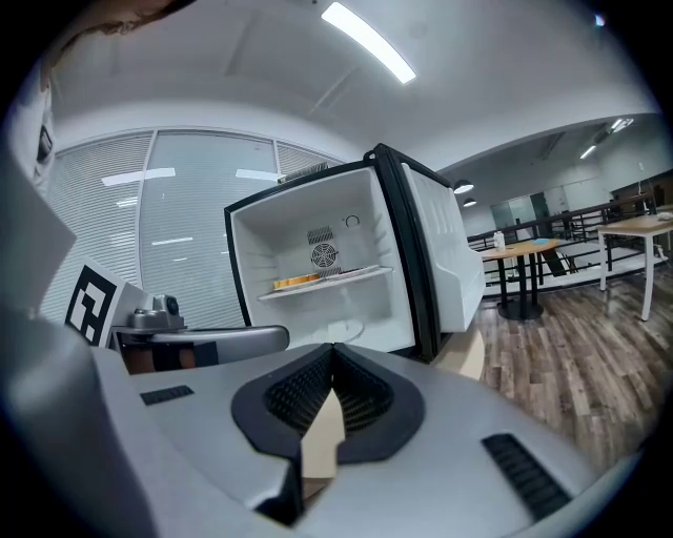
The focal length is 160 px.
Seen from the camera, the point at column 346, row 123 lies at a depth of 81.0 inches.
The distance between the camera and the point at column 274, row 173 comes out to 49.1 inches.
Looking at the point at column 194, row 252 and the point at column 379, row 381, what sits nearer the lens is the point at column 379, row 381.
